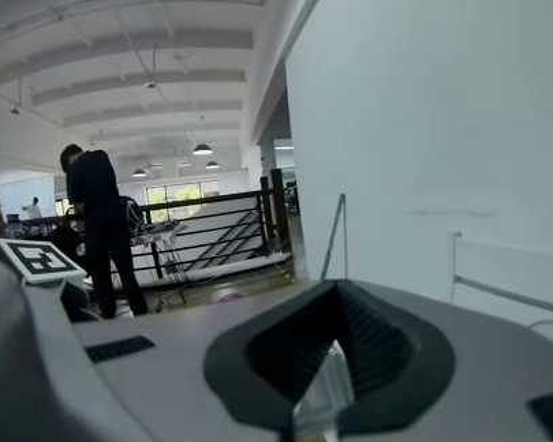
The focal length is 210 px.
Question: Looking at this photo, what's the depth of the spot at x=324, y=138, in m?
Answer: 0.99

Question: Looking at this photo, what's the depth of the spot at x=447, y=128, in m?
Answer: 0.34

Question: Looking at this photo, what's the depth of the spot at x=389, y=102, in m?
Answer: 0.49

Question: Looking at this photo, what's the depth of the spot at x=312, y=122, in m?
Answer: 1.10

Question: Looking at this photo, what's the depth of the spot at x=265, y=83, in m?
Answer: 2.02

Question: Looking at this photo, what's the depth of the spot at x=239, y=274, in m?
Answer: 2.78

